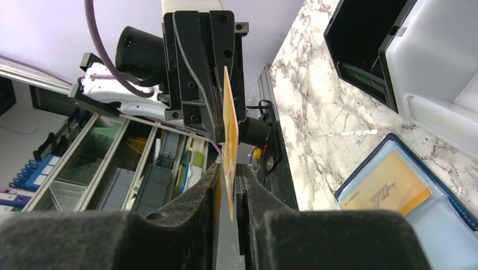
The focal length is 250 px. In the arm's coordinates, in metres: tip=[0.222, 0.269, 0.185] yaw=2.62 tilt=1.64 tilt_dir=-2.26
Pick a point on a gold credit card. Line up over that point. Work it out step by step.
Gold credit card: at (392, 189)
Where the gripper would land: (423, 221)
Offset right in the picture ≈ -0.007 m
Offset up in the picture ≈ 0.035 m
Picture right, in the arm's axes = (cos(yaw), sin(yaw)) = (cos(2.62), sin(2.62)) = (-0.867, 0.498)
Picture up, in the arm's axes = (-sin(yaw), cos(yaw)) = (-0.498, -0.867)
Move = offset right × picture right + offset up × picture up = -0.007 × (-0.867, 0.498) + 0.035 × (-0.498, -0.867) = (-0.011, -0.034) m
Goal = tip + move = (0.222, 0.269) + (-0.011, -0.034) = (0.211, 0.235) m
Distance to move = √((-0.011)² + (-0.034)²) = 0.036 m
Already lined up (within 0.02 m)? 0.036 ≥ 0.02, so no
